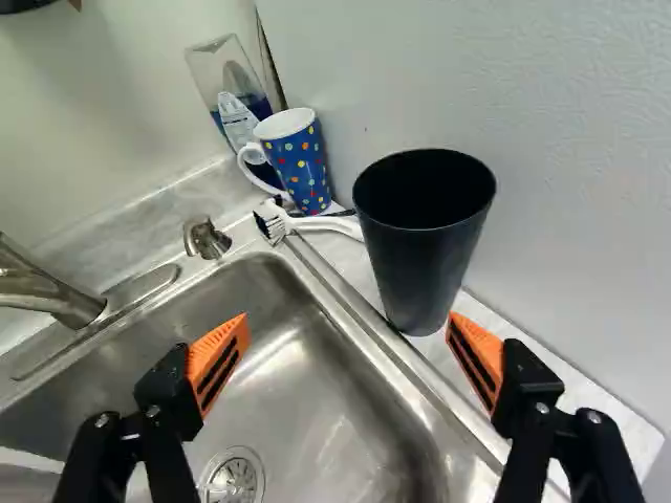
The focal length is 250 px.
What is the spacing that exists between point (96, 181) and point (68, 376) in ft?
0.935

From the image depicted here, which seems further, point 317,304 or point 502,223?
point 317,304

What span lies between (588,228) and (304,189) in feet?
1.088

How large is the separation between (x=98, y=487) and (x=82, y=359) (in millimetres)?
392

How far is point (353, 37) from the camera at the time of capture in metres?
0.225

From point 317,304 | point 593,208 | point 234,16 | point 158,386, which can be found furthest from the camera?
point 234,16

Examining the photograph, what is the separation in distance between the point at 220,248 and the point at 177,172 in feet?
0.509

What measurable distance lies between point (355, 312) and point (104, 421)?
23.1 centimetres

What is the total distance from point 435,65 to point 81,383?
1.890ft

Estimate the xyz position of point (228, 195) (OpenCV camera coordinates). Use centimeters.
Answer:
(-22.1, -12.6, 46.9)

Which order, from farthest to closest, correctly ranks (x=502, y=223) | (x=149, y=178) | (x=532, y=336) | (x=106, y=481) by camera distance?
(x=149, y=178) → (x=532, y=336) → (x=502, y=223) → (x=106, y=481)

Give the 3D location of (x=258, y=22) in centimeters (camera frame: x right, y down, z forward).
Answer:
(-13.0, -35.9, 36.5)

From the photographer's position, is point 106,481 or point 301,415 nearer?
point 106,481

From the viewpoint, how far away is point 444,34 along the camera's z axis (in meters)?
0.162

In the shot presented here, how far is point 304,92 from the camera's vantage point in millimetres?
350

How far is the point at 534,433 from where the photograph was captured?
0.306ft

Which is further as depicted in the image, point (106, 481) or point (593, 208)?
point (593, 208)

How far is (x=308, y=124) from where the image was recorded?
0.328 m

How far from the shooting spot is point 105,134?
0.347 meters

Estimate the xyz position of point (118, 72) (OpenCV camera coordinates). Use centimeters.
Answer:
(-30.3, -25.4, 32.2)

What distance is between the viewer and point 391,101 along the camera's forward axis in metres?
0.232

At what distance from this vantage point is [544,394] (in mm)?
105

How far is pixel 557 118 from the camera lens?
138 mm
